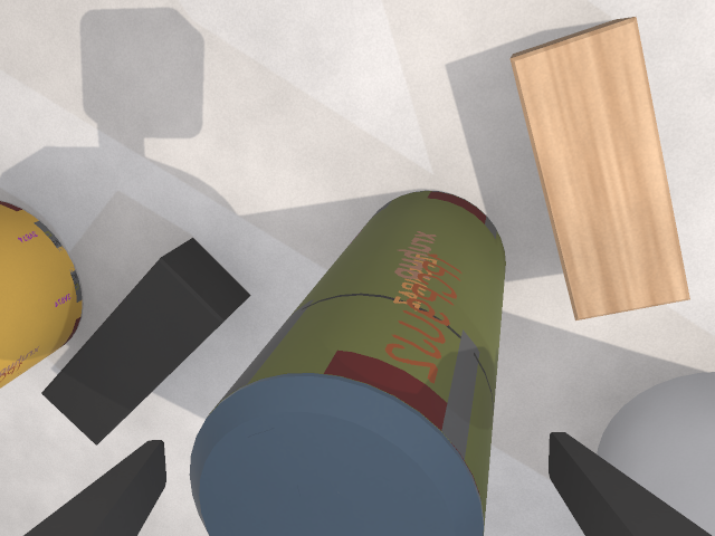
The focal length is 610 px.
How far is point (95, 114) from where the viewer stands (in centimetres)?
23.7

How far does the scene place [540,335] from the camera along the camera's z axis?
224mm

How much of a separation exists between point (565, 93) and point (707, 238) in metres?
0.081

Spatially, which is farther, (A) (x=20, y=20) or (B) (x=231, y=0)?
(A) (x=20, y=20)

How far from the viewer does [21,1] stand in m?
0.228

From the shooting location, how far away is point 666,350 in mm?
214

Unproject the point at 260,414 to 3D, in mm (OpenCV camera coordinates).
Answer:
(-15, 23, 97)

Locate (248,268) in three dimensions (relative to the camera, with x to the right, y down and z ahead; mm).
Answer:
(-44, 0, 244)

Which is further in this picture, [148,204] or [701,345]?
[148,204]

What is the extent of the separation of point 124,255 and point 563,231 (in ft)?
0.586

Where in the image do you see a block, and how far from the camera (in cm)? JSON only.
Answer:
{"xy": [602, 169], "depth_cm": 16.0}

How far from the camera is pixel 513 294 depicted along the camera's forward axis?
8.69 inches

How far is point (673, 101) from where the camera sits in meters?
0.186

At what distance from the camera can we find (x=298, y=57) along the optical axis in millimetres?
210

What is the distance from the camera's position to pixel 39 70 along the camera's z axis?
23.7 cm

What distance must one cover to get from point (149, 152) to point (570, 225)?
159 mm

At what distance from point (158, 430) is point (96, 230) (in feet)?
0.324

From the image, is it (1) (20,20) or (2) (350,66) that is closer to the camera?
(2) (350,66)

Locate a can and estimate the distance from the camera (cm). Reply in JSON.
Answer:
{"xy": [369, 390], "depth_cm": 9.5}
